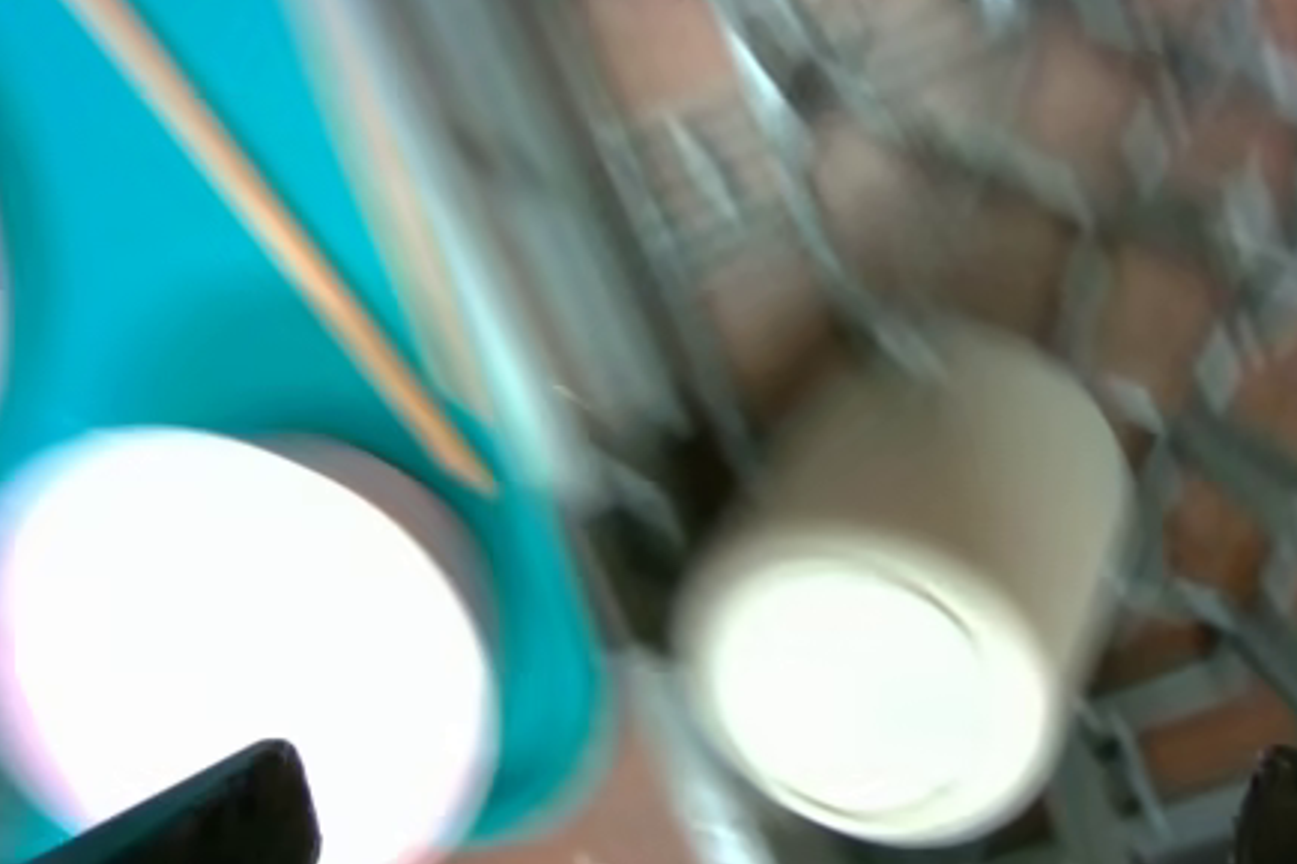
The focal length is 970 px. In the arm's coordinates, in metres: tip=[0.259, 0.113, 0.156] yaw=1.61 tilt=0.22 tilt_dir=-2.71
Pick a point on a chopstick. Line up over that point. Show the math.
Chopstick: pixel (273, 216)
Spot straight below the gripper: (798, 613)
Gap right in the image: about -0.140 m
Gap up in the image: about 0.055 m
Image right, in the arm's axes = (cos(yaw), sin(yaw)) = (cos(1.61), sin(1.61)) = (-0.039, 0.999)
Image up, in the arm's axes = (-sin(yaw), cos(yaw)) = (-0.999, -0.039)
Move = gap right * image right + gap up * image up = -0.140 * (-0.039, 0.999) + 0.055 * (-0.999, -0.039) = (-0.049, -0.142) m
Target = tip + move = (0.259, 0.113) + (-0.049, -0.142) = (0.210, -0.029) m
Distance to move = sqrt((-0.049)^2 + (-0.142)^2) = 0.150 m
Lined up already (within 0.02 m)? 0.150 >= 0.02, so no
